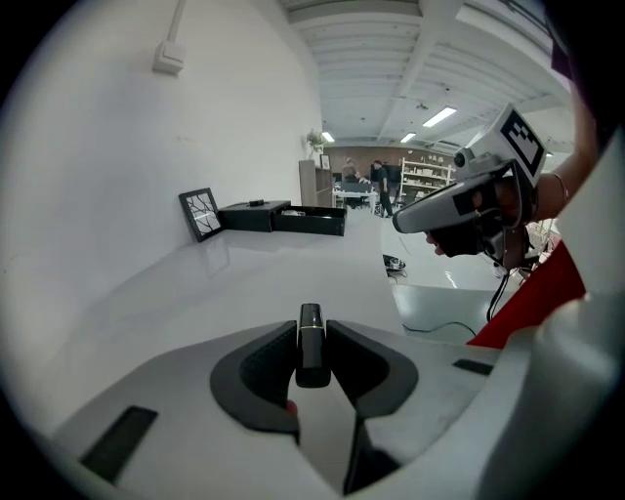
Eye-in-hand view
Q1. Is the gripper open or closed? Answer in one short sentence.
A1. The gripper is closed around a small dark object.

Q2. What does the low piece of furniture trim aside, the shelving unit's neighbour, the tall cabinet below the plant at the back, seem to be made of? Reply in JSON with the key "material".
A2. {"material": "wood"}

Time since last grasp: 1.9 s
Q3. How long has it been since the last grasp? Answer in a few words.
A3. 1.9 s

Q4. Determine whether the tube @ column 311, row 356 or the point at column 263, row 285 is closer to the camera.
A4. The tube @ column 311, row 356

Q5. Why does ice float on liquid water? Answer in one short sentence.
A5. Ice floats because it is less dense than liquid water.

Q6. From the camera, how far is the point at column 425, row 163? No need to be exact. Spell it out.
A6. Three hundred eighty-six centimetres

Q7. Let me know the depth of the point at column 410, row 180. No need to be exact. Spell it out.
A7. Four hundred eighteen centimetres

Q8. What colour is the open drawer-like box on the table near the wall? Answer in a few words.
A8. Black

